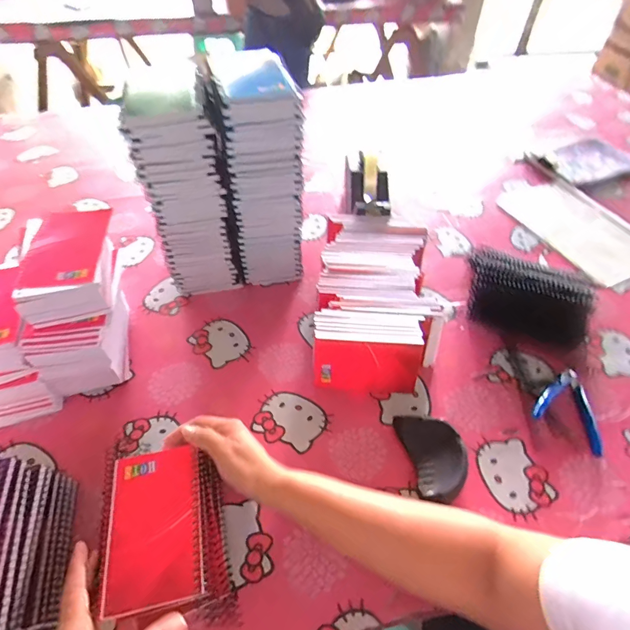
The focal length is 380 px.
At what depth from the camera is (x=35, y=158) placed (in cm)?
86.6

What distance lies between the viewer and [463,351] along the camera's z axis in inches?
21.34

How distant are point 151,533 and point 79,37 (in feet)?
7.252

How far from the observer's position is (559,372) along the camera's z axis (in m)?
0.526

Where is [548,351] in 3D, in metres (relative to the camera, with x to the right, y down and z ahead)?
(0.326, 0.051, 0.534)

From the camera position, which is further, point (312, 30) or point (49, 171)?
point (312, 30)

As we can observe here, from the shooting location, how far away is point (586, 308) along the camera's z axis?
518mm

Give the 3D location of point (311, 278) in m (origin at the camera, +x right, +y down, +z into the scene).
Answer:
(-0.005, -0.059, 0.625)

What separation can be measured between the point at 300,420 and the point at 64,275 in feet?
1.024

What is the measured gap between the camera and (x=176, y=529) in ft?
1.167

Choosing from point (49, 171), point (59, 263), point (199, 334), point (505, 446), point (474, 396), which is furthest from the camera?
point (49, 171)

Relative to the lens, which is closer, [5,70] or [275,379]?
[275,379]

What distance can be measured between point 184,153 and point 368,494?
42.2cm

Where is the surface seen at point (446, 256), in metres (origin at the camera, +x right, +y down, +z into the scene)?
(0.230, -0.101, 0.667)

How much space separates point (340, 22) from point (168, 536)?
8.942 feet

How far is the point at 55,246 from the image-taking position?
1.399 ft

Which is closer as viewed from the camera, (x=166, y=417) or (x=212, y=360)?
(x=166, y=417)

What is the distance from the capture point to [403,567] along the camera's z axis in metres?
0.342

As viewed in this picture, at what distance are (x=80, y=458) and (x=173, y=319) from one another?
0.216 meters

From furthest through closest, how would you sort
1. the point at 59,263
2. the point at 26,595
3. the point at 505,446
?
1. the point at 505,446
2. the point at 59,263
3. the point at 26,595

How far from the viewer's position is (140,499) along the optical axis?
0.371 meters

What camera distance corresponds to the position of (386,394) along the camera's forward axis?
50.3 cm

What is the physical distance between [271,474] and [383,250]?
34.8 cm
